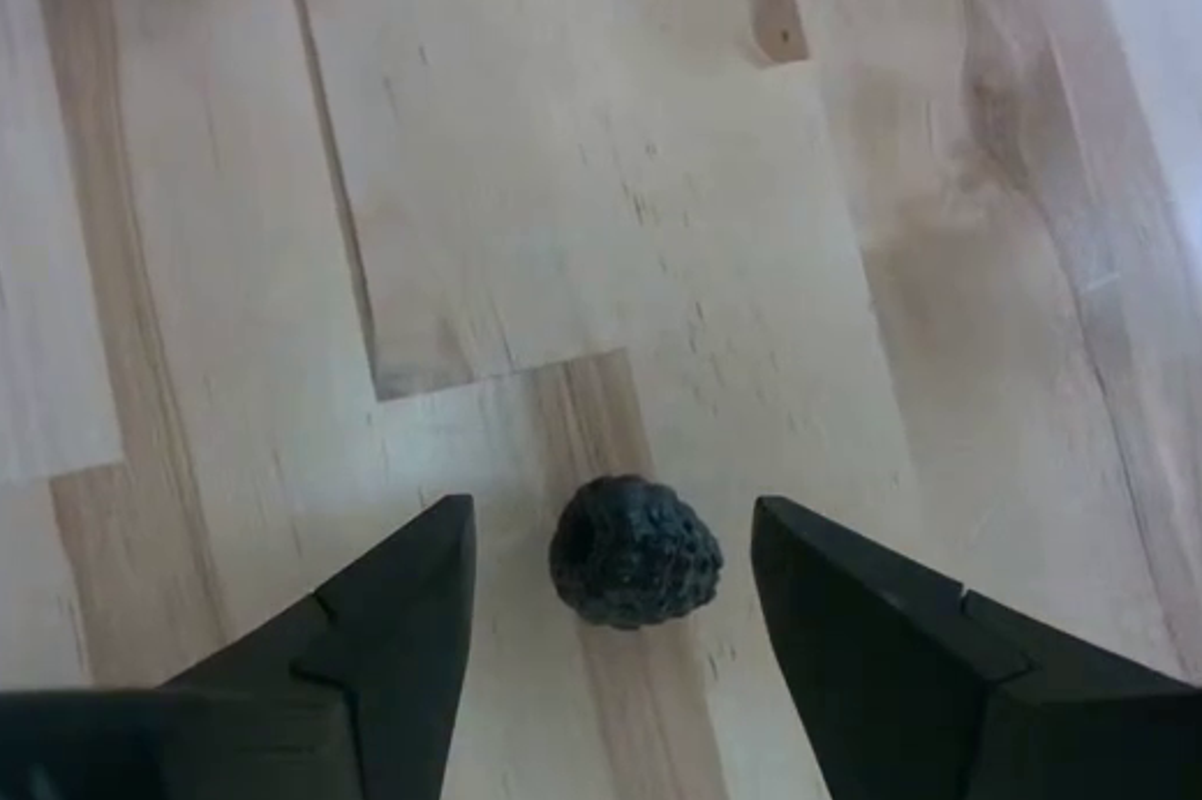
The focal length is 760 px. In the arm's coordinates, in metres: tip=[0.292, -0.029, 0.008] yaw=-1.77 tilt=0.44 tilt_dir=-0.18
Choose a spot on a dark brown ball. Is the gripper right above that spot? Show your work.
Dark brown ball: pixel (636, 553)
Where the gripper would land: (635, 527)
Offset right in the image ≈ 0.001 m
Offset up in the image ≈ -0.004 m
Image right, in the arm's axes = (cos(yaw), sin(yaw)) = (cos(-1.77), sin(-1.77)) = (-0.198, -0.980)
Image up, in the arm's axes = (-sin(yaw), cos(yaw)) = (0.980, -0.198)
Move = offset right · image right + offset up · image up = 0.001 · (-0.198, -0.980) + (-0.004) · (0.980, -0.198) = (-0.004, 0.000) m
Target = tip + move = (0.292, -0.029) + (-0.004, 0.000) = (0.288, -0.029) m
Length of the move = √((-0.004)² + 0.000²) = 0.004 m
Lined up (within 0.02 m)? 0.004 < 0.02, so yes
